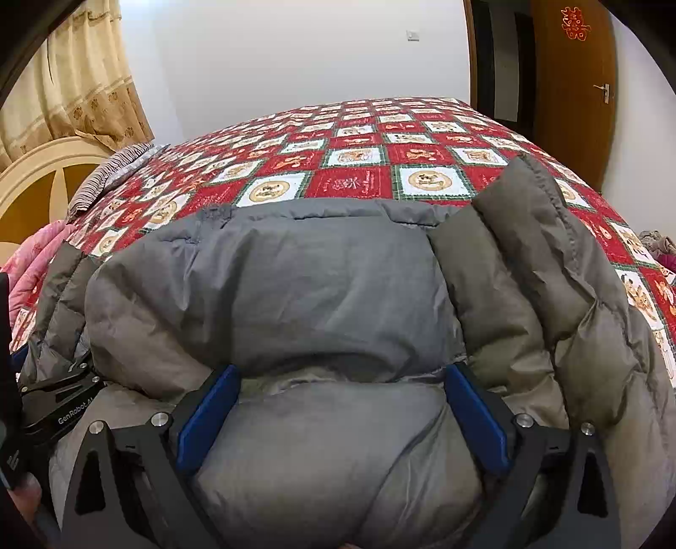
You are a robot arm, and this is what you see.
**Question:** Please tell me the depth of the point at column 137, row 146 as seen from the camera.
Options: 171.2 centimetres | 94.4 centimetres
**Answer:** 94.4 centimetres

**Question:** If you stretched a string from the point at column 370, row 112 straight to the point at column 299, row 91, how long would it be?
Options: 90.1 centimetres | 140.5 centimetres
**Answer:** 140.5 centimetres

**Question:** Q: distance between the point at column 144, row 199 and the point at column 137, row 146?
Options: 291.3 centimetres | 101.0 centimetres | 171.5 centimetres
**Answer:** 101.0 centimetres

**Question:** I wonder if the point at column 144, row 199 is further away from the camera than the point at column 323, row 76.
Options: No | Yes
**Answer:** No

**Question:** Measure the point at column 323, row 76 to the point at column 413, row 85, straight line.
Options: 124.4 centimetres | 228.9 centimetres | 67.6 centimetres
**Answer:** 67.6 centimetres

**Question:** What's the depth of the point at column 413, row 85 in this frame?
Options: 144.0 centimetres | 76.5 centimetres
**Answer:** 144.0 centimetres

**Question:** Estimate how far from the lens the point at column 370, row 112 is.
Options: 131.2 centimetres | 62.4 centimetres
**Answer:** 62.4 centimetres

